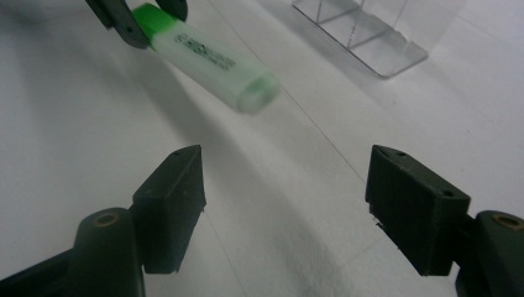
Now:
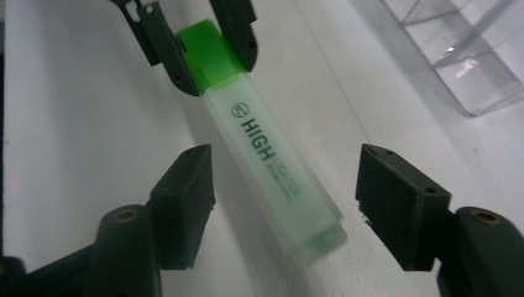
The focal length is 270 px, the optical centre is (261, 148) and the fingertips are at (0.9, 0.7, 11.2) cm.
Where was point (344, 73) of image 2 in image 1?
[275, 67]
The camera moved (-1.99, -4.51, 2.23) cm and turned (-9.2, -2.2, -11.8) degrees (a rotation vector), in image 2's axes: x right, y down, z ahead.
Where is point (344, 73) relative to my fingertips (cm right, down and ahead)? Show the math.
In image 1: (275, 67)
Lens distortion: small
Without the rotation = (275, 67) rotated by (9.2, 2.2, 11.8) degrees = (309, 23)
Shift in y = 23 − 73 = -50 px
Pixels from centre = 23 − 148 = -125 px
Depth = (focal length × move down − pixels from centre × move ahead) / shift = (270 × (-4.51) − (-125) × 2.23) / (-50) = (-1217.7 − (-278.75)) / (-50) = -938.95 / (-50) = 18.8 cm
Right of the camera = (x − centre x) × depth / focal length = (344 − 261) × 18.8 / 270 = 5.8 cm
Down from the camera = (y − centre y) × depth / focal length = (73 − 148) × 18.8 / 270 = -5.2 cm
From the fingertips = (right, down, depth) − fingertips = (5.8, -5.2, 18.8) − (0.9, 0.7, 11.2) = (4.9, -5.9, 7.6) cm
Between the fingers? no
